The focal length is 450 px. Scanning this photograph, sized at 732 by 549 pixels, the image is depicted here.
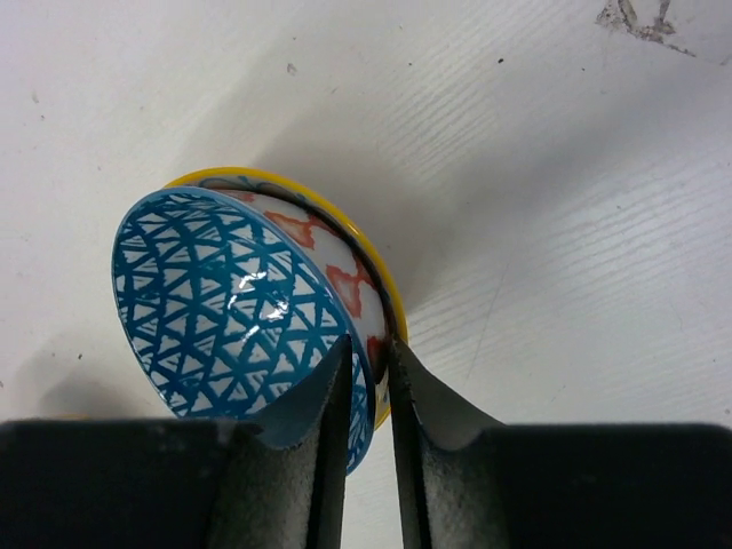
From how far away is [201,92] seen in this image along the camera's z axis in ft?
0.65

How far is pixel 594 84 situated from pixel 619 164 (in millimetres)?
30

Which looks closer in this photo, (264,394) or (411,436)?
(411,436)

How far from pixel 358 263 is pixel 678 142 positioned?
121mm

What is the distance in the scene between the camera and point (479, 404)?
220 mm

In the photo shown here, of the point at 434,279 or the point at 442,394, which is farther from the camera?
the point at 434,279

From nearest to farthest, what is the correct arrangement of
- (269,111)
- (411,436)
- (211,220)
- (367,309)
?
(411,436), (367,309), (211,220), (269,111)

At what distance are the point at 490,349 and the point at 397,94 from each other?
118 mm

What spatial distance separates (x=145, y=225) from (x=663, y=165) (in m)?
0.19

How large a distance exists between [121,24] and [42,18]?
1.73 inches

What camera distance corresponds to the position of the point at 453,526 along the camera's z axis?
0.05 m

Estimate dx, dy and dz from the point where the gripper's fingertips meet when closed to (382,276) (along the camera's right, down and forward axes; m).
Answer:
(0.004, -0.020, 0.003)

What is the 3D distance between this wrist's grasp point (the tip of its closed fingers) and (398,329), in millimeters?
11

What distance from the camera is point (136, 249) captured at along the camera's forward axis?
0.17 m

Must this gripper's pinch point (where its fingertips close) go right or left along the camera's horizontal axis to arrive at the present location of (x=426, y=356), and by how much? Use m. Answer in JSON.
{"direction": "right", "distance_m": 0.026}

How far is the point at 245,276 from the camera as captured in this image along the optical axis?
0.20 m

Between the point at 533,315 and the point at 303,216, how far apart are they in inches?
4.38

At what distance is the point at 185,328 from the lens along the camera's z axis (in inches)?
7.57

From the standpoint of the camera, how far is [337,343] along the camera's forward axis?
137 millimetres

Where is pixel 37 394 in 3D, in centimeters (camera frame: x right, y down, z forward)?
(-24.3, 8.1, 32.0)

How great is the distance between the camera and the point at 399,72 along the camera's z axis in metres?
0.17

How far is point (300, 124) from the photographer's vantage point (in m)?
0.19

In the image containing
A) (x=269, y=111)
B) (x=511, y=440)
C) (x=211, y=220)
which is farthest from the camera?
(x=269, y=111)

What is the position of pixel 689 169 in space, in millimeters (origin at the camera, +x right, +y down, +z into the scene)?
(113, -40, 160)

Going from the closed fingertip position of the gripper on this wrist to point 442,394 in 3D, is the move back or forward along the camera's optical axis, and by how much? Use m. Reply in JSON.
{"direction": "back", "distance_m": 0.053}

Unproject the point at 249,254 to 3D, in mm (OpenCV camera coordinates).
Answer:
(-53, -12, 191)

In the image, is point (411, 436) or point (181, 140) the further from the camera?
point (181, 140)
